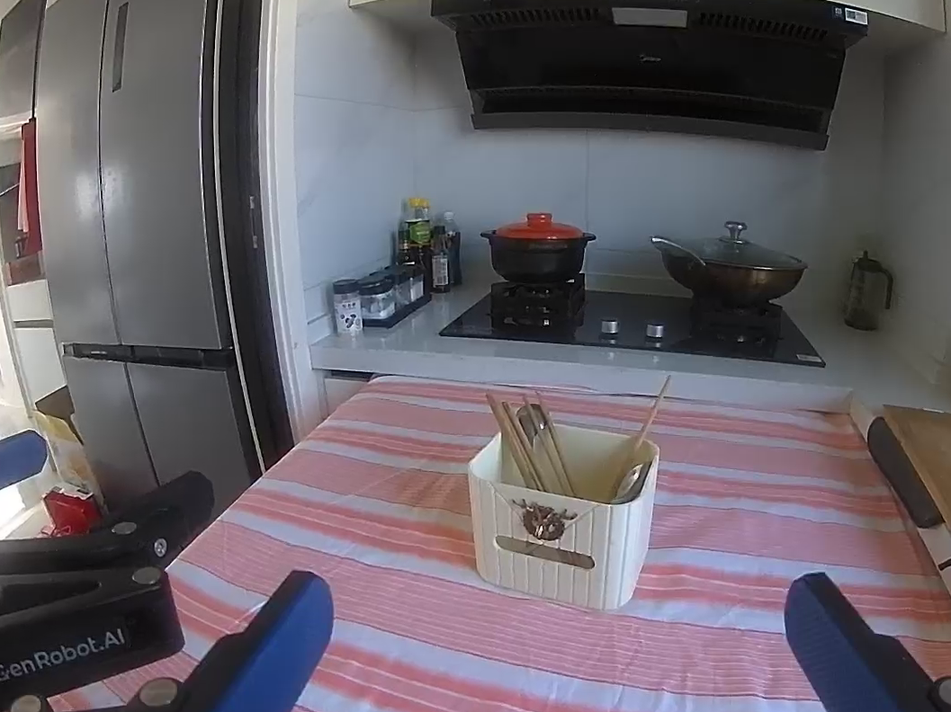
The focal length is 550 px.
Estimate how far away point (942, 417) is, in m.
0.71
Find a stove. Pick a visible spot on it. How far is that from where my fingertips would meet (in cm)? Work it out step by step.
Where the fingertips would meet: at (561, 562), depth ≈ 12.9 cm
Stove: at (558, 314), depth ≈ 116.3 cm
Ahead = object depth − fingertip depth = 116.3 − 12.9 = 103.4 cm
Right of the fingertips ≈ 0.2 cm
Down from the fingertips ≈ -24.0 cm
Straight-line distance = √(ahead² + right² + down²) = √(103.4² + 0.2² + (-24.0)²) = 106.1 cm
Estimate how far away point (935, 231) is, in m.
0.90
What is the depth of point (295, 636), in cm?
10.0
